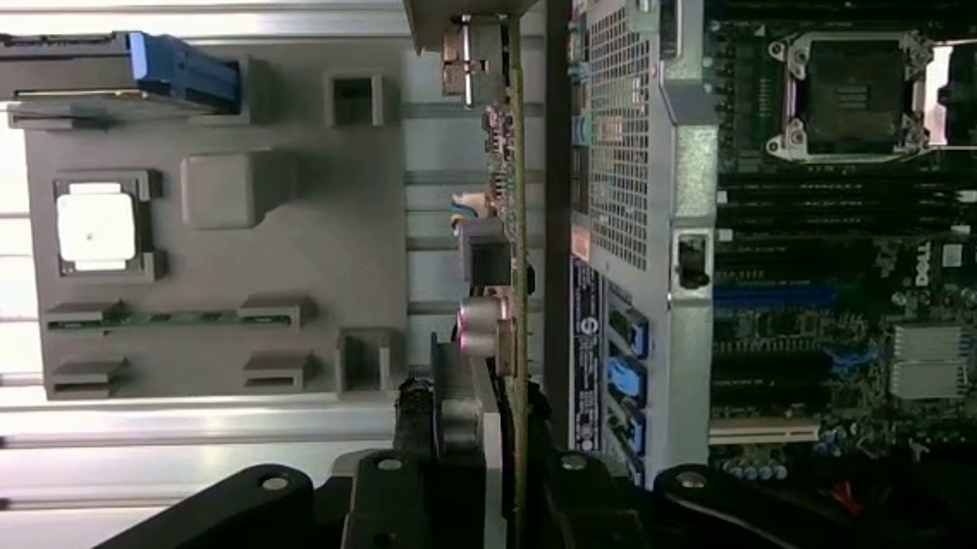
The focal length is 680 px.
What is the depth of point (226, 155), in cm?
25.9
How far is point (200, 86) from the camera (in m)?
0.299
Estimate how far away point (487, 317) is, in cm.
14.0
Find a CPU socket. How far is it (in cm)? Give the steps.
Position in the image: (852, 93)
Endpoints: (783, 98), (921, 98)
Size in pixels = 921 - 783 = 138 px
Real size: about 8.1 cm
Distance = focal length * real size / size in pixels = 680 * 8.1 / 138 = 39.9 cm
